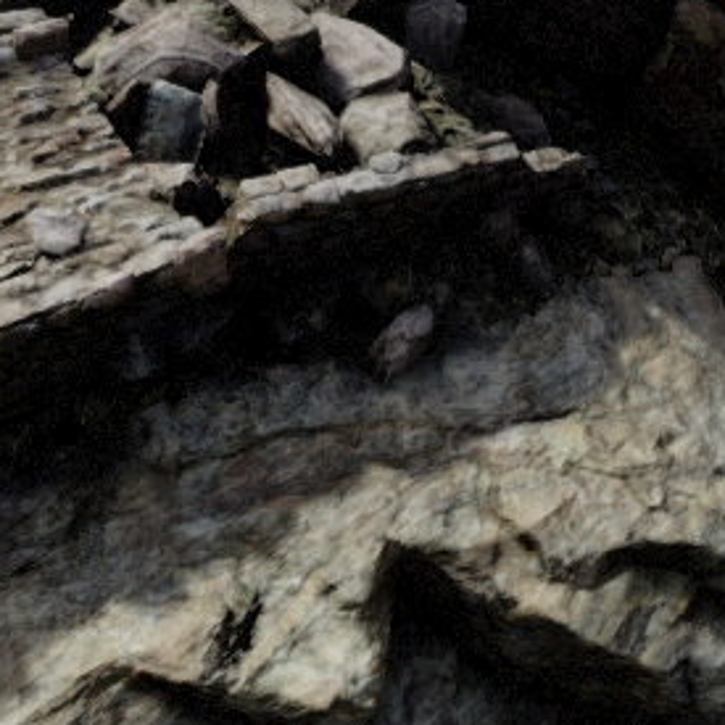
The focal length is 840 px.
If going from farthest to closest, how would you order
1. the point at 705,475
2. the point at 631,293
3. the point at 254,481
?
1. the point at 631,293
2. the point at 705,475
3. the point at 254,481

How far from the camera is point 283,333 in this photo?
5.08 m

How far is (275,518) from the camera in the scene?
4734 millimetres

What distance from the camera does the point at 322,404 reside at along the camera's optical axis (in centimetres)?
508

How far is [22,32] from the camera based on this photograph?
4.96 metres

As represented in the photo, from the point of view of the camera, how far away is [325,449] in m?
5.01

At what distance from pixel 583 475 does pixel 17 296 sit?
327cm

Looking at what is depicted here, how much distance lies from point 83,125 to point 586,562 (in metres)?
3.78

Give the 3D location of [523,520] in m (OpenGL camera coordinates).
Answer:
(0.97, -0.91, -4.88)

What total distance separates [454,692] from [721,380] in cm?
281

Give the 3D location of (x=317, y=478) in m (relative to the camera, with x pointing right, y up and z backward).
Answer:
(-0.21, -0.64, -4.90)

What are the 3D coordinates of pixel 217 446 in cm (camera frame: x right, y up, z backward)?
(-75, -45, -490)

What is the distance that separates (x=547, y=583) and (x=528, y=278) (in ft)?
6.75

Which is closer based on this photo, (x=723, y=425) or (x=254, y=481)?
(x=254, y=481)

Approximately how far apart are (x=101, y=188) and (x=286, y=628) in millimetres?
2481

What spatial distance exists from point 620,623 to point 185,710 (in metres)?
2.44

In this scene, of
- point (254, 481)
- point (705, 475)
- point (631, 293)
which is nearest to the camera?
point (254, 481)

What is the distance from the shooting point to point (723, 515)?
5216 mm

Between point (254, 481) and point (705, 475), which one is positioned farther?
point (705, 475)

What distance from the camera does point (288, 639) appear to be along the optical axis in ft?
14.4

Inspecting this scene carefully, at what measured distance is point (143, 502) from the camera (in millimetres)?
4723

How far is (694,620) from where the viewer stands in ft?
16.9
